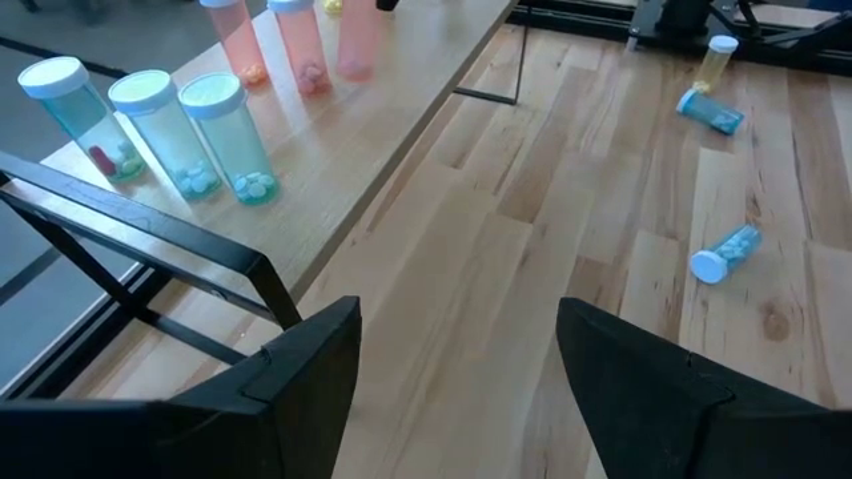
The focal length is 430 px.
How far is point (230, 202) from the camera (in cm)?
22.6
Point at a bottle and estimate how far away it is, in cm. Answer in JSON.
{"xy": [55, 84], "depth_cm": 19.7}
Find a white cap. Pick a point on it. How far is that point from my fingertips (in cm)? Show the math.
Where the fingertips would meet: at (468, 318), depth ≈ 11.0 cm
White cap: at (211, 95), depth ≈ 19.3 cm
Forward = object depth - fingertip depth = 19.3 - 11.0 = 8.3 cm
Right of the fingertips ≈ -10.8 cm
Down from the fingertips ≈ -8.6 cm
Total distance = sqrt(forward^2 + right^2 + down^2) = sqrt(8.3^2 + (-10.8)^2 + (-8.6)^2) = 16.1 cm
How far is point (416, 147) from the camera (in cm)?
47.5
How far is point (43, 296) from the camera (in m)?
1.443
